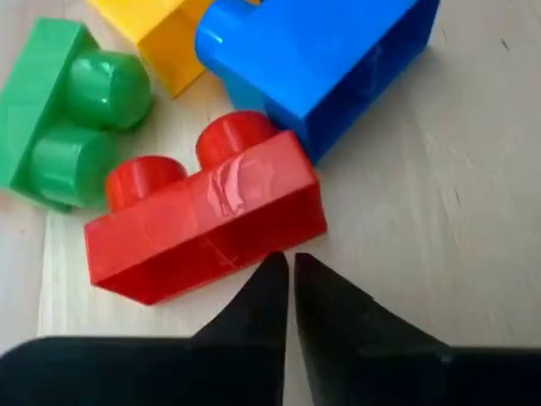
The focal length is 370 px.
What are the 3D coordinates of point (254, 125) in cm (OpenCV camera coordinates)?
(-0.5, -2.2, 10.6)

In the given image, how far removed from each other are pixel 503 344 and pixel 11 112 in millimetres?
167

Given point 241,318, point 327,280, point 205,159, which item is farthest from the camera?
point 205,159

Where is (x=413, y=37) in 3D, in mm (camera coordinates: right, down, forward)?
(46, -54, 121)

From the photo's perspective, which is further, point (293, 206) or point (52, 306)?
point (52, 306)

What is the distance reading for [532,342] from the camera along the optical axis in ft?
0.333

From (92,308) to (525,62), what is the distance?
17.1 cm

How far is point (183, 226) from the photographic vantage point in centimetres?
9.2

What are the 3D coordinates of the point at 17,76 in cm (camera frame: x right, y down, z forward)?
(-8.8, -4.4, 12.1)

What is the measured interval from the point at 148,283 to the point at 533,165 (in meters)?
0.122

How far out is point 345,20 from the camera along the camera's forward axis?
4.25 inches

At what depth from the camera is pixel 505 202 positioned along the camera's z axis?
0.376ft

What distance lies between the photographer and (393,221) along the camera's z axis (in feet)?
0.386

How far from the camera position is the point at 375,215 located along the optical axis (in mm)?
119

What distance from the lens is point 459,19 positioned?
0.454ft

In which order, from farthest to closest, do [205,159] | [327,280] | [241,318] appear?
1. [205,159]
2. [327,280]
3. [241,318]

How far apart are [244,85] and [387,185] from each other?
5.6 cm

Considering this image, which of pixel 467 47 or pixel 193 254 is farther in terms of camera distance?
pixel 467 47

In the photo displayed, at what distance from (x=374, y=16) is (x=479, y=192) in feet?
0.203

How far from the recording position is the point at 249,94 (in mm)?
113

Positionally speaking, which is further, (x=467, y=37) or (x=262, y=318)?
(x=467, y=37)

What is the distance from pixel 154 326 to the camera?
4.64 inches

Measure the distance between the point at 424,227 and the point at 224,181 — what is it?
0.064m
